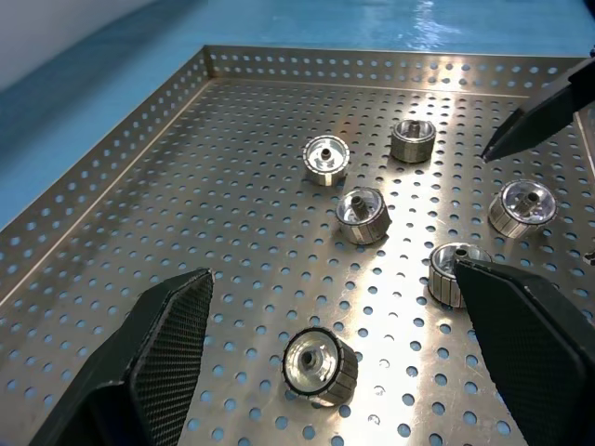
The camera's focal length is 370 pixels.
* **sensor-to-surface at (297, 83) distance:** 16.6 in
* **the surface at (502, 260) depth value:** 9.5 in
* **front-most of the surface at (72, 53), the surface at (507, 245):** The surface at (507, 245)
* **the surface at (376, 137) observed depth:** 13.4 in
* **deeper of the surface at (569, 76) and the surface at (428, 143):** The surface at (428, 143)
